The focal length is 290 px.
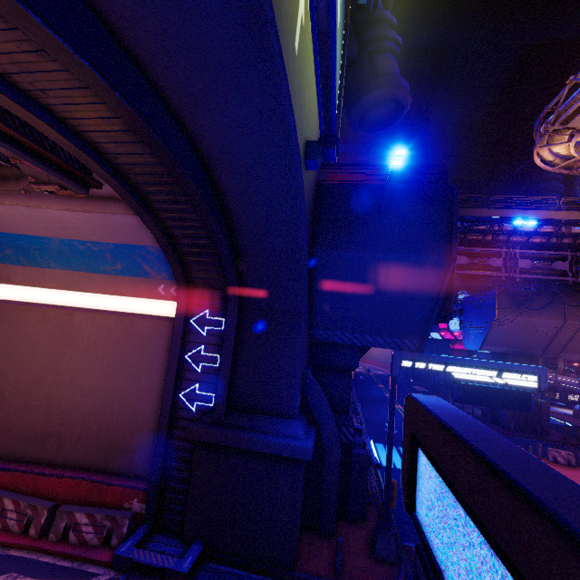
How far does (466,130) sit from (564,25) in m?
25.2

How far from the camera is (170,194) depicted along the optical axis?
8156 mm

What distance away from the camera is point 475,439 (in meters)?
1.44

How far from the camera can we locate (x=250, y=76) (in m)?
5.05

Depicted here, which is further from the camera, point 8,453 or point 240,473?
point 8,453

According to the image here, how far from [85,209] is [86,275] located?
357 cm

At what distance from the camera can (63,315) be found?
12.5 meters

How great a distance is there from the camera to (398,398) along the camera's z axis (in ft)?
129

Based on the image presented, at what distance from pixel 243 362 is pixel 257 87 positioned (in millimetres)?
8704

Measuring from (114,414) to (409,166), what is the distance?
50.9ft

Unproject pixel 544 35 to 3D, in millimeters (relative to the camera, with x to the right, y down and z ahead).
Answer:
(48814, -48814, 55688)

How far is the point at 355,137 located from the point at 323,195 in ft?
252

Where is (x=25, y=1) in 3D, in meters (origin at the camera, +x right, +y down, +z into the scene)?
(-2.99, -3.27, 3.28)

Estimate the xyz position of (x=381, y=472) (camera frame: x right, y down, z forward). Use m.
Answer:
(5.39, 10.81, 17.17)

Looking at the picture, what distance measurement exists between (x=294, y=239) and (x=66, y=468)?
12.9m

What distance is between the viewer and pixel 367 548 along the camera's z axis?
420 inches

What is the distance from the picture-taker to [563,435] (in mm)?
28594

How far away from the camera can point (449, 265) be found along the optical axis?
33.3 feet

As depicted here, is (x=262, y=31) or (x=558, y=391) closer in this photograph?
(x=262, y=31)

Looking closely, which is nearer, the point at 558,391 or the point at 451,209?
the point at 451,209

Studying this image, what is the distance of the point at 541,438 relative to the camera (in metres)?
26.9

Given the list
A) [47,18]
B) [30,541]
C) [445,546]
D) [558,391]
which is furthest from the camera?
[558,391]

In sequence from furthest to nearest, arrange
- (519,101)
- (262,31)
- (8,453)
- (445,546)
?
(519,101) → (8,453) → (262,31) → (445,546)
